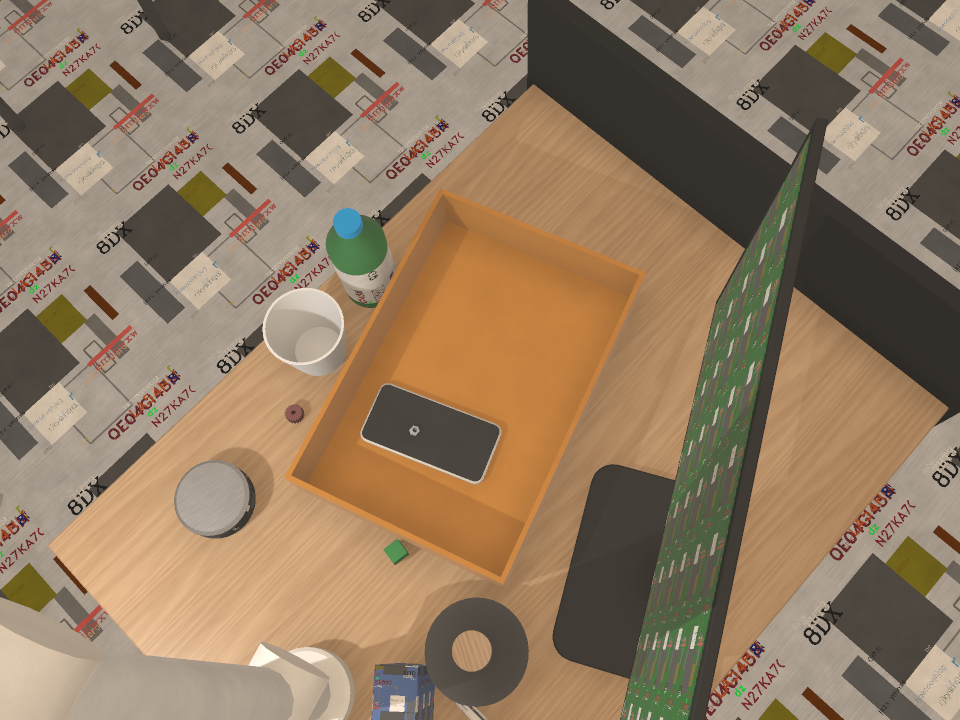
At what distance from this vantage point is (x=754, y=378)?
2.092ft

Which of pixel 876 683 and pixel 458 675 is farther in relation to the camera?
pixel 876 683

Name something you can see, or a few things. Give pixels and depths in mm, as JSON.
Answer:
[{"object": "gear", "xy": [291, 413], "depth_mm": 1081}, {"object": "can", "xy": [214, 499], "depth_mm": 1029}]

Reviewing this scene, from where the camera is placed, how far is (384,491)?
3.463 ft

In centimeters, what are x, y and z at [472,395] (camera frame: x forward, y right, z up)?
(108.5, -0.9, -4.2)

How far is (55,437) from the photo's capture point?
1830 mm

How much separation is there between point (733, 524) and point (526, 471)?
48.6cm

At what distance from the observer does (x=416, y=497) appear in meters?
1.052

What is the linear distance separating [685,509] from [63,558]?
27.66 inches

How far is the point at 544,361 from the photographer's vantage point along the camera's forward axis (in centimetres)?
109.4

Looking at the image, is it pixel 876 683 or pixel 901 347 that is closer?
pixel 901 347

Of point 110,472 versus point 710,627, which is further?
point 110,472

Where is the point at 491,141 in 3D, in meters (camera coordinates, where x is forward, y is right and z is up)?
(1.190, 0.015, 0.281)

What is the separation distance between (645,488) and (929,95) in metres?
1.408

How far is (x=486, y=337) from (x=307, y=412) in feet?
0.754

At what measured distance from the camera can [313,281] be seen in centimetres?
190.7

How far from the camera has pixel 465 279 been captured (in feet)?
3.708

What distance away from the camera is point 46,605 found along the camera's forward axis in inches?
68.15
